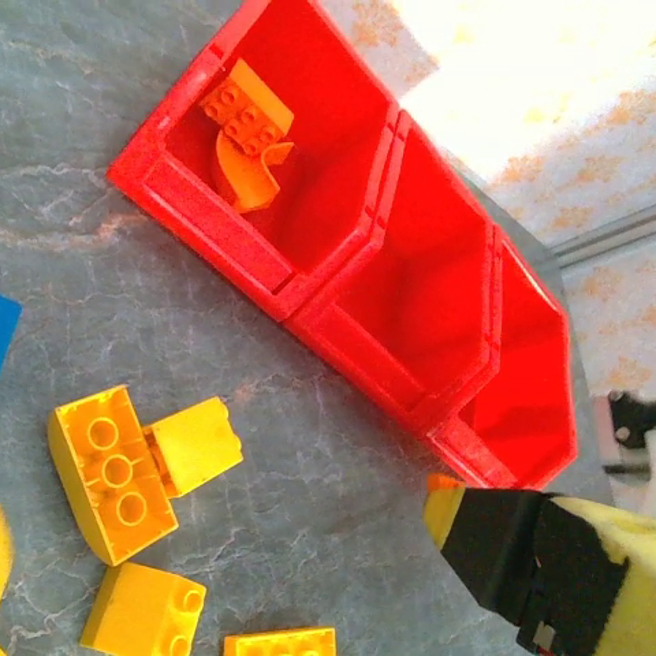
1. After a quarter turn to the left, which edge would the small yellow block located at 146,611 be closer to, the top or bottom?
Bottom.
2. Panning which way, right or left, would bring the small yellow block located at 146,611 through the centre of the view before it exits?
Left.
